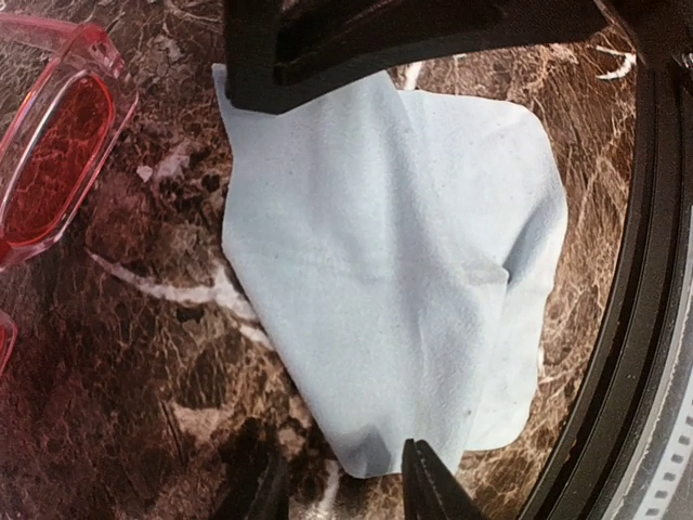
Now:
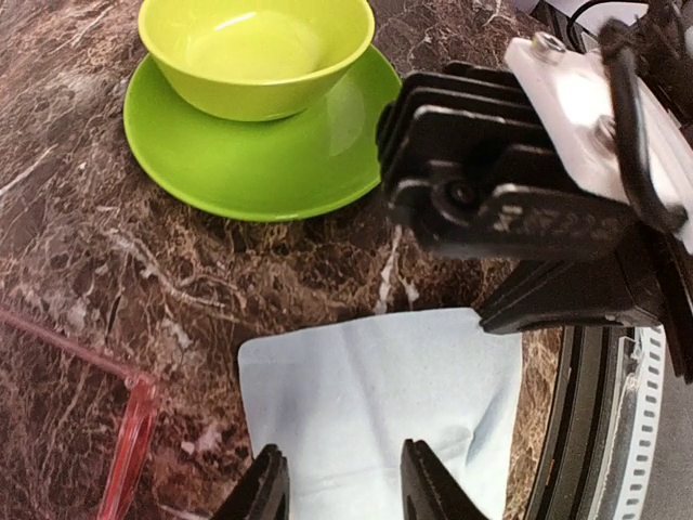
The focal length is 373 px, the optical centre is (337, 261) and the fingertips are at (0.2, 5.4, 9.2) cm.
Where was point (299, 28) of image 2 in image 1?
out of view
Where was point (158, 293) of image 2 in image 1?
[160, 13]
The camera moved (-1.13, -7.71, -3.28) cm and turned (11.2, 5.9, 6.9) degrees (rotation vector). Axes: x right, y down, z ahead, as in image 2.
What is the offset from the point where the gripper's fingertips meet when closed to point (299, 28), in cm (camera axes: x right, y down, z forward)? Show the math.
Match in image 1: out of view, so can't triangulate
Estimated depth ≈ 18.5 cm
Right of the camera ≈ -2.2 cm
Down from the camera ≈ -13.4 cm
Offset = (right, down, depth) − fingertips = (-2.2, -13.4, 18.5) − (0.2, 5.4, 9.2) = (-2.4, -18.8, 9.3) cm
Would the fingertips close on that exact spot? no
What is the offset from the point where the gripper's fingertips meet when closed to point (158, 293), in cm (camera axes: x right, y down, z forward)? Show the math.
Match in image 1: (160, 13)
Lens distortion: too large to triangulate
Estimated depth ≈ 15.0 cm
Right of the camera ≈ -7.8 cm
Down from the camera ≈ 1.4 cm
Offset = (right, down, depth) − fingertips = (-7.8, 1.4, 15.0) − (0.2, 5.4, 9.2) = (-8.0, -4.0, 5.8) cm
Would the fingertips close on that exact spot? no
